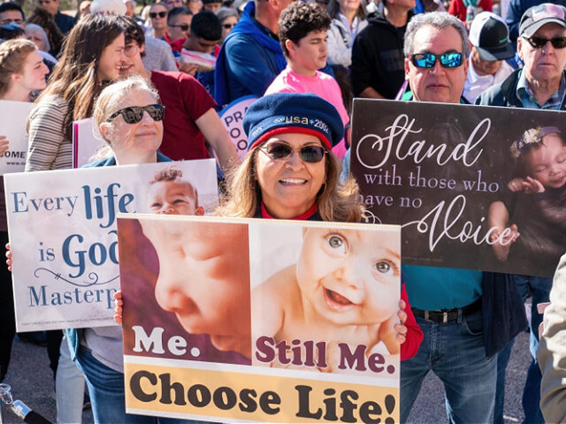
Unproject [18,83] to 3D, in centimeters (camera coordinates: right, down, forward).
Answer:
(-151, -74, 454)

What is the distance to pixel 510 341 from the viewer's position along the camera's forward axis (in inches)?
122

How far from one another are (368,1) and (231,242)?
762 centimetres

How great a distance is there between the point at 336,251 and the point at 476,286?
949 mm

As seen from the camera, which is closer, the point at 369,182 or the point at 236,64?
the point at 369,182

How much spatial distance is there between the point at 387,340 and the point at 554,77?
7.03ft

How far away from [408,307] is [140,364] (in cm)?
83

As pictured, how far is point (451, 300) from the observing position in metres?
2.91

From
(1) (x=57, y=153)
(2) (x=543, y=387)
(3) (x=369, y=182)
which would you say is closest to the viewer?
(2) (x=543, y=387)

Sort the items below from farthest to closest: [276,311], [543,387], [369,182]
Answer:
[369,182]
[276,311]
[543,387]

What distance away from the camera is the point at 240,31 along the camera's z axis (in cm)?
526

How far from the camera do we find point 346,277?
2.20m

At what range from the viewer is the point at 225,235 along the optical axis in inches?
89.7

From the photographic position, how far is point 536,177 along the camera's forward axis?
8.72ft

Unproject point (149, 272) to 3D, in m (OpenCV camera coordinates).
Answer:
(-0.40, 0.18, 2.35)

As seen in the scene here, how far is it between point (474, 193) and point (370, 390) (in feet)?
2.80

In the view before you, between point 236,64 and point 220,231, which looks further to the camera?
point 236,64

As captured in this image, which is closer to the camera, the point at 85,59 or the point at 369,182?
the point at 369,182

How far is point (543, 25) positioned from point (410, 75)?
1098mm

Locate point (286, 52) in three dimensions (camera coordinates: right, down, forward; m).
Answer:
(0.02, -0.98, 4.89)

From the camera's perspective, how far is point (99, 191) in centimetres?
283

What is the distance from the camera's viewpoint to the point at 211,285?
91.1 inches

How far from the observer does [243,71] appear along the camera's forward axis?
5.13m
